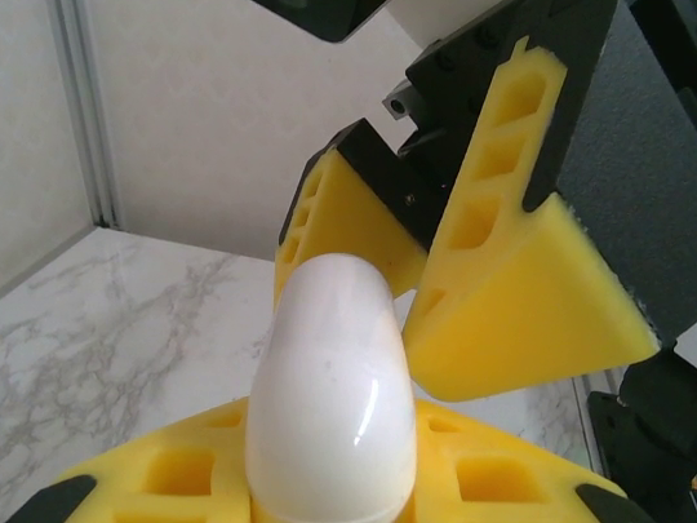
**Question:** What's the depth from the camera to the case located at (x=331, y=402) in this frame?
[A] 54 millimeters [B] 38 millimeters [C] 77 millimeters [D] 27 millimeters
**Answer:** A

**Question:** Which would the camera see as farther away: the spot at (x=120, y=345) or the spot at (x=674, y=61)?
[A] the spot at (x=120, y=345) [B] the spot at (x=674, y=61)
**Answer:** A

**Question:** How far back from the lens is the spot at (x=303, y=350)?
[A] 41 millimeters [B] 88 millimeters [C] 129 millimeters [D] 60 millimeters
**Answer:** D

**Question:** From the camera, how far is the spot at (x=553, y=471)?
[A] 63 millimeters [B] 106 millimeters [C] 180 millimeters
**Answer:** A

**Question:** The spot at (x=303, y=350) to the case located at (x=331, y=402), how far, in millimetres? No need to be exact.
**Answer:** 8 millimeters

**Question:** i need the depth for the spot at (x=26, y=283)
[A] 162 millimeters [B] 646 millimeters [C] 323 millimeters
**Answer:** B

